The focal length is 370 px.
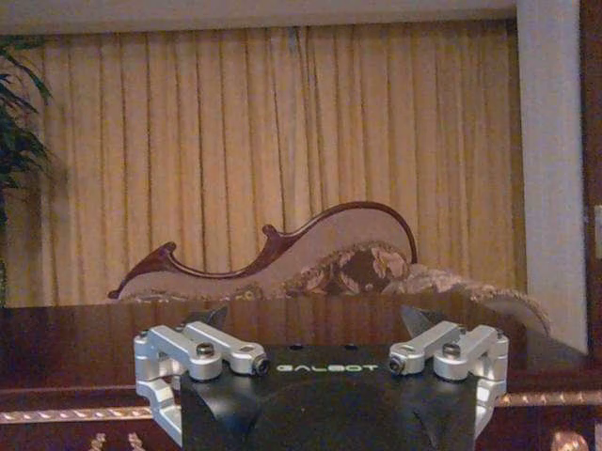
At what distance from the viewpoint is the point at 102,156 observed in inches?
100.69

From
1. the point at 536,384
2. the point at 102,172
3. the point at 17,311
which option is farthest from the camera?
the point at 102,172

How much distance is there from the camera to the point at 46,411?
1.424 ft

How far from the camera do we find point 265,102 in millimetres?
2558

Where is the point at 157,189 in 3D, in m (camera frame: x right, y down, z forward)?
(-0.973, -0.270, 2.566)

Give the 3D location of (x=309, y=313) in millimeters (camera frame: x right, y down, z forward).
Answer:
(27, 174, 746)

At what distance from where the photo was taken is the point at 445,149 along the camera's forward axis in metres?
2.597

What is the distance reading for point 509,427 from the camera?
43.9cm

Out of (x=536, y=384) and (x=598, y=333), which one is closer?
(x=536, y=384)

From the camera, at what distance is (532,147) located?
2.114 meters

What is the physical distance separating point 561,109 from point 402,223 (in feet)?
3.196

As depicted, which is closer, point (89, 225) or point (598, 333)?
point (598, 333)

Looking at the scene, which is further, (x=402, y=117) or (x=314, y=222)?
(x=402, y=117)

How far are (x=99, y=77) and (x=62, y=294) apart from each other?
1548mm

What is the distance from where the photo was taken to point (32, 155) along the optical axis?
2.213m

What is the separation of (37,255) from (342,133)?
230.5 cm

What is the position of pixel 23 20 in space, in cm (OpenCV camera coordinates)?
(-169.7, -129.1, 226.6)

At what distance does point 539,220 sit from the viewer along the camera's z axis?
2.081m

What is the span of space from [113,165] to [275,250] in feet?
4.525

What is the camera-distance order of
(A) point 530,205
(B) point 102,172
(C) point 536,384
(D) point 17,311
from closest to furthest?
(C) point 536,384
(D) point 17,311
(A) point 530,205
(B) point 102,172

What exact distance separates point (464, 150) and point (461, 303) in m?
2.114

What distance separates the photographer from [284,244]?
6.799 feet

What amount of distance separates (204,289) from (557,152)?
78.28 inches
